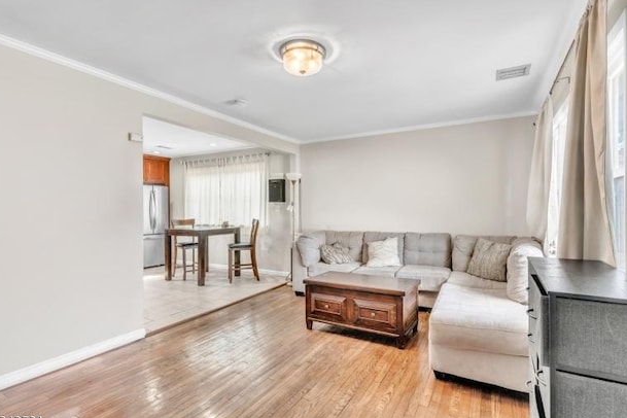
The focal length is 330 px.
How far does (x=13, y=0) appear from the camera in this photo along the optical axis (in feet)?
6.29

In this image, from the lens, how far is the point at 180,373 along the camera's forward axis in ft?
8.11

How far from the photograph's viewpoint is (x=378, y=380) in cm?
234

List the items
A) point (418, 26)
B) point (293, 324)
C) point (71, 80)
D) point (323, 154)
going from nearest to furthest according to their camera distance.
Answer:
point (418, 26) → point (71, 80) → point (293, 324) → point (323, 154)

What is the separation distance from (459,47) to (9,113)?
3338 millimetres

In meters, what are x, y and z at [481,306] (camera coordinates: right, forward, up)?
(1.28, 2.46, -0.74)

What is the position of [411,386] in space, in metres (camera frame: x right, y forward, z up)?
(0.68, 2.26, -1.24)

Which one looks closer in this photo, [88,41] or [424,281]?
[88,41]

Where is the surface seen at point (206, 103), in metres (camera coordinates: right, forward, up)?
(-1.21, 3.71, 1.19)

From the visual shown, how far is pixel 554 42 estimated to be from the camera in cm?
239

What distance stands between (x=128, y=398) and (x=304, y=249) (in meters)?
2.72

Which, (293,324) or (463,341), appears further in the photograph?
(293,324)

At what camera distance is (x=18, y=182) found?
7.90 ft

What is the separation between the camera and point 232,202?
651cm

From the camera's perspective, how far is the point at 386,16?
2.07 m

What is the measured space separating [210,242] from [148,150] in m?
2.20

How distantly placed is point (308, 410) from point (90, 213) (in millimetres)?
2361

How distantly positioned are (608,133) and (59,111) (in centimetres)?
364

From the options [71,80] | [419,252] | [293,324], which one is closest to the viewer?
[71,80]

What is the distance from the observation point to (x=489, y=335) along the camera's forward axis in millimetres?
2159

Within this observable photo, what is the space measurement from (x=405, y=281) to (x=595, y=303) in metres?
2.41

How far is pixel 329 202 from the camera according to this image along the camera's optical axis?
5564 millimetres

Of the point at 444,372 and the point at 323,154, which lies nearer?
the point at 444,372
